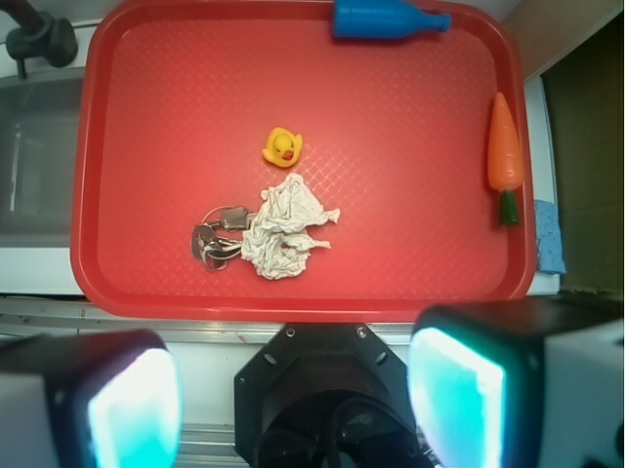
> How much distance separates the camera from pixel (108, 326)? Answer in metres. Reply in plain English.
The camera is 0.270 m from pixel (108, 326).
> The white paper at pixel (282, 225) and pixel (62, 105): which is further from the camera? Reply in plain English.
Pixel (62, 105).
> Taking depth into account, what's the distance between the white paper at pixel (282, 225) and pixel (350, 181)? Answer in metres. Reply in plain English.
I get 0.082 m.
> i need the depth for pixel (162, 25)
Answer in metres. Reply in plain English.
Roughly 0.290 m from the viewpoint.
> what is distance of pixel (115, 152) to the camera
Answer in metres. Reply in plain English.
The depth is 0.279 m.
> What is the depth value of pixel (350, 181)? Answer in metres. Reply in plain English.
Its depth is about 0.285 m.
> What's the range from the camera to pixel (435, 265)? Answer in metres. Reply in plain English.
That's 0.283 m.
